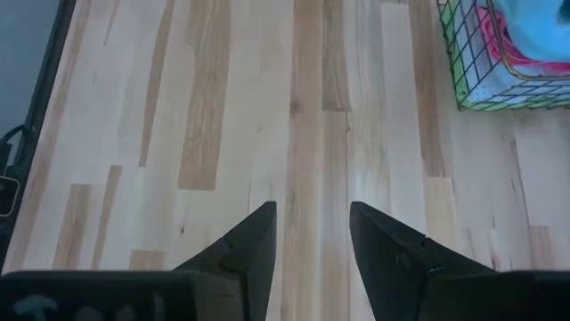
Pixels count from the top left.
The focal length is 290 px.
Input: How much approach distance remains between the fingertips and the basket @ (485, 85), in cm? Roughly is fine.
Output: That'd be 25 centimeters.
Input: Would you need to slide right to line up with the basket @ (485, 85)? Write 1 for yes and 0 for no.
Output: 1
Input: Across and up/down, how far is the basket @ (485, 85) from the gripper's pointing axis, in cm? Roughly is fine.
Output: Move the gripper 22 centimeters to the right and 2 centimeters up.
